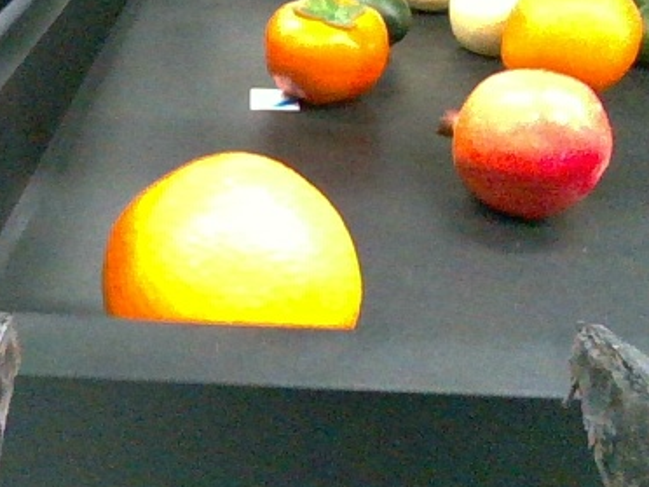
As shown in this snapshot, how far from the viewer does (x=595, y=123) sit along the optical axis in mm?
362

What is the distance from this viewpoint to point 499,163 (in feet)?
1.174

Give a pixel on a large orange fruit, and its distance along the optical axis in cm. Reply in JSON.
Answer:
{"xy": [234, 240], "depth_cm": 22.0}

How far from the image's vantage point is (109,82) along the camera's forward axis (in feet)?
1.655

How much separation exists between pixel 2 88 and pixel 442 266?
23.3cm

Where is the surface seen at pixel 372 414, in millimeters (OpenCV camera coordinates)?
(12, 43, 183)

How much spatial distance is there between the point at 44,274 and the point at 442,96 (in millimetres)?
329

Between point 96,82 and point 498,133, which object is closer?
point 498,133

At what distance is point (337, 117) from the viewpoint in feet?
1.603

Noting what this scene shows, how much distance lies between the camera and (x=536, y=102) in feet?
1.167

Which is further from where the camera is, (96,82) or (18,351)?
(96,82)

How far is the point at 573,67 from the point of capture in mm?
507

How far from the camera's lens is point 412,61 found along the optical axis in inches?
22.62

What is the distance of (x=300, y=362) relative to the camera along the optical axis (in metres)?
0.185

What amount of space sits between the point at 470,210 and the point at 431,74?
0.203 meters

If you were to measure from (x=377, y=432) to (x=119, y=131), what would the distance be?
1.052ft

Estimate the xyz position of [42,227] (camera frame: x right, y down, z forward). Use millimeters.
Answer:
(-143, -8, 341)

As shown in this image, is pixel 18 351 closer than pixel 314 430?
Yes
